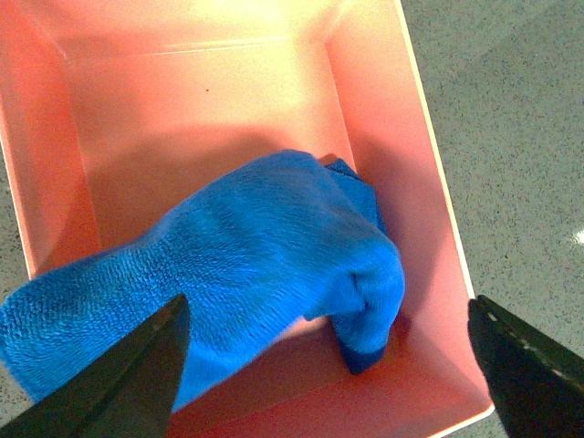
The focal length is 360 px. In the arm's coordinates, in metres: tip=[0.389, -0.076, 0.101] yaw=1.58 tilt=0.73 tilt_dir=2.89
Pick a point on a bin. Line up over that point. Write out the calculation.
Bin: pixel (382, 119)
Where the gripper would land: (269, 297)
Gap right in the image ≈ 0.091 m
Gap up in the image ≈ 0.129 m
Image right, in the arm's axes = (cos(yaw), sin(yaw)) = (cos(1.58), sin(1.58)) = (-0.009, 1.000)
Image up, in the arm's axes = (-sin(yaw), cos(yaw)) = (-1.000, -0.009)
Move = gap right × image right + gap up × image up = 0.091 × (-0.009, 1.000) + 0.129 × (-1.000, -0.009) = (-0.130, 0.090) m
Goal = tip + move = (0.389, -0.076) + (-0.130, 0.090) = (0.259, 0.014) m
Length of the move = √((-0.130)² + 0.090²) = 0.158 m
Lined up already (within 0.02 m)? 0.158 ≥ 0.02, so no
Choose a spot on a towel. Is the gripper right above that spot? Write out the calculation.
Towel: pixel (247, 264)
Where the gripper would land: (269, 297)
Gap right in the image ≈ -0.011 m
Gap up in the image ≈ 0.015 m
Image right, in the arm's axes = (cos(yaw), sin(yaw)) = (cos(1.58), sin(1.58)) = (-0.009, 1.000)
Image up, in the arm's axes = (-sin(yaw), cos(yaw)) = (-1.000, -0.009)
Move = gap right × image right + gap up × image up = -0.011 × (-0.009, 1.000) + 0.015 × (-1.000, -0.009) = (-0.015, -0.011) m
Goal = tip + move = (0.389, -0.076) + (-0.015, -0.011) = (0.374, -0.087) m
Length of the move = √((-0.015)² + (-0.011)²) = 0.019 m
Lined up (within 0.02 m)? 0.019 < 0.02, so yes
